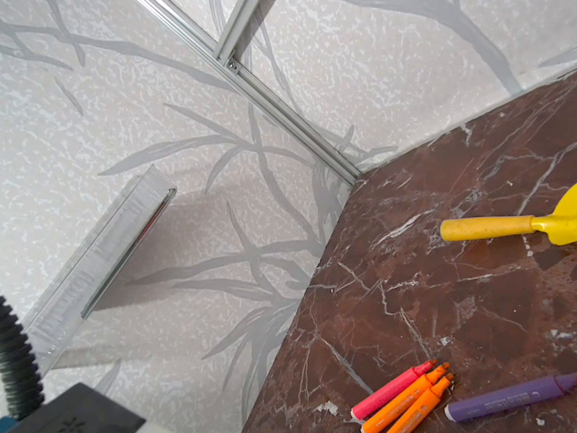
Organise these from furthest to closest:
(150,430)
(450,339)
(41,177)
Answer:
(41,177), (450,339), (150,430)

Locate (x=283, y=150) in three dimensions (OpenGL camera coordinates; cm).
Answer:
(-1.2, 13.7, -86.9)

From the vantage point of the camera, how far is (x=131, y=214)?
1.962 ft

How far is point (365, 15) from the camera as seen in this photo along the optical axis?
618mm

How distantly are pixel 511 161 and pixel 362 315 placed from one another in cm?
27.8

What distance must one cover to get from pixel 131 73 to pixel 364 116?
1.542 feet

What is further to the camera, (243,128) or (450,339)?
(243,128)

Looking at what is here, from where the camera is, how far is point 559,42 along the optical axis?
1.703ft

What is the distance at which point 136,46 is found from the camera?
0.76 m

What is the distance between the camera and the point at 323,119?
33.13 inches

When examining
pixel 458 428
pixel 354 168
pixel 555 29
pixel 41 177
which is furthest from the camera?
pixel 354 168

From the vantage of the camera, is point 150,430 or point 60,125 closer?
point 150,430

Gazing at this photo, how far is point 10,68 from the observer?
65.1cm

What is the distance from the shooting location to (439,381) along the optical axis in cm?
36.8

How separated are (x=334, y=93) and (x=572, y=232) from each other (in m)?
0.52

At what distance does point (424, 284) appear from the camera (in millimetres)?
485

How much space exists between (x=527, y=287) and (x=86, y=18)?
827mm

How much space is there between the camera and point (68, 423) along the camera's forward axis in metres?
0.09

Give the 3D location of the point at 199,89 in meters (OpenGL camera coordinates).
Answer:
(-0.190, 0.247, -0.803)

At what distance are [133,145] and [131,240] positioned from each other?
21.8 centimetres

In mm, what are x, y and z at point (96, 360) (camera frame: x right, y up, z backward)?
(-337, -237, -623)

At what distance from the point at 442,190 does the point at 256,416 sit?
476 mm

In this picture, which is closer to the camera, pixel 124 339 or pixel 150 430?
pixel 150 430
